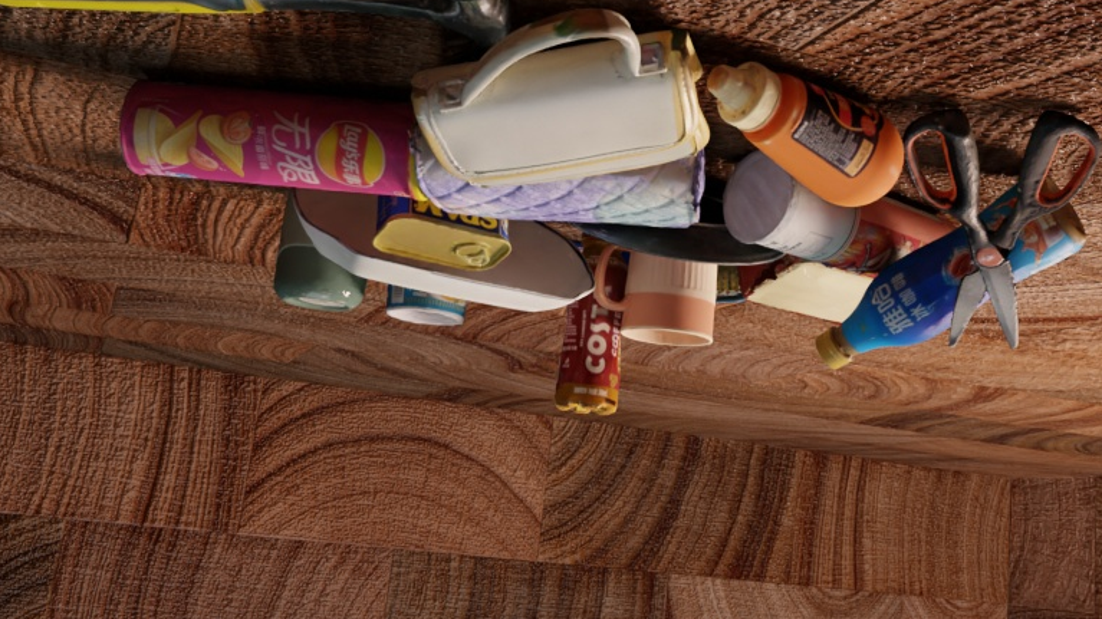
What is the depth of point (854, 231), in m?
0.993
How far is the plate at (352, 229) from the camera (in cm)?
109.5
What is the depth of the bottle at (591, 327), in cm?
122.0
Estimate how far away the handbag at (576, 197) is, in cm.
91.5
